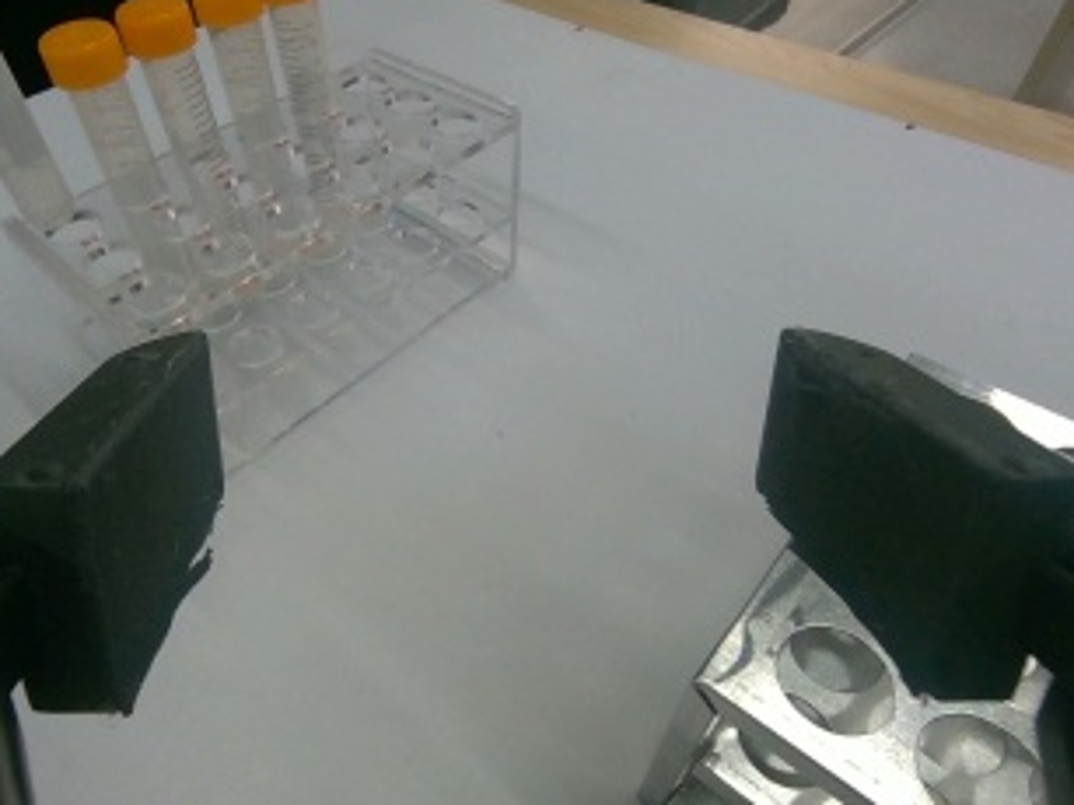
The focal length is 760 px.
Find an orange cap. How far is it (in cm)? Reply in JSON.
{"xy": [78, 43], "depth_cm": 20.3}
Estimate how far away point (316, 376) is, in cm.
27.8
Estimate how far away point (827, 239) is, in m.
0.32
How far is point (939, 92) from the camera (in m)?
0.44
